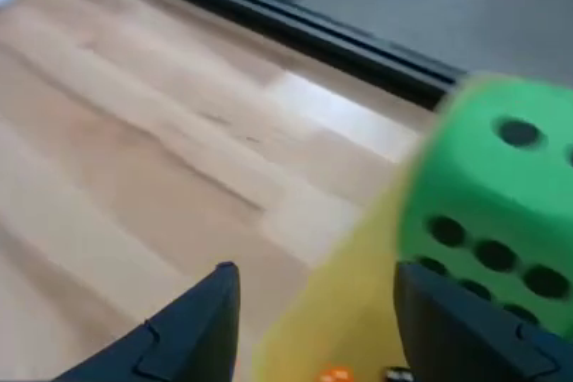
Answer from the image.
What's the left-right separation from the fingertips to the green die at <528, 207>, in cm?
Right 7.1 centimetres
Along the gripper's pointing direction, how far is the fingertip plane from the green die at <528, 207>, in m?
0.049 metres
